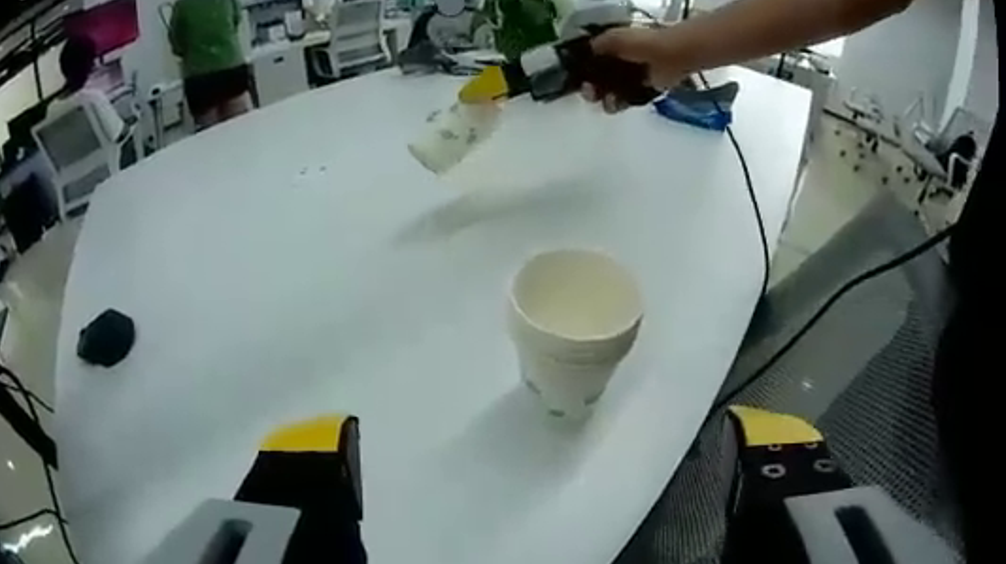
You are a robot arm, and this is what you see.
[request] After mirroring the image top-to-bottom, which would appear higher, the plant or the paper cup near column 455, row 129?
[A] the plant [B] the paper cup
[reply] [B]
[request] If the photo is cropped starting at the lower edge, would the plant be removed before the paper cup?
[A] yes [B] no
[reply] [B]
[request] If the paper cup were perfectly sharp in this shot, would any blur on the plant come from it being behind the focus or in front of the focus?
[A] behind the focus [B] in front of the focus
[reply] [A]
